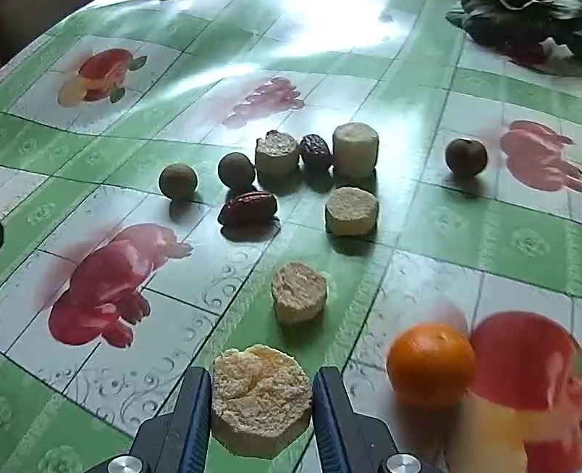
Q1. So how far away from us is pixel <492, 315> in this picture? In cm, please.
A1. The camera is 18.8 cm from pixel <492, 315>.

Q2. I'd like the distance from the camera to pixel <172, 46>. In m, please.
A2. 0.428 m from the camera.

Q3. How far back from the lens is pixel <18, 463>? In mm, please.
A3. That's 148 mm.

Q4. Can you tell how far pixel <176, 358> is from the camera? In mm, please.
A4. Estimated at 186 mm.

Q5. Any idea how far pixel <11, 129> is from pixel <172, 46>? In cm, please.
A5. Estimated: 18.7 cm.

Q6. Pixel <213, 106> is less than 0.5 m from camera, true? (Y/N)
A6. Y.

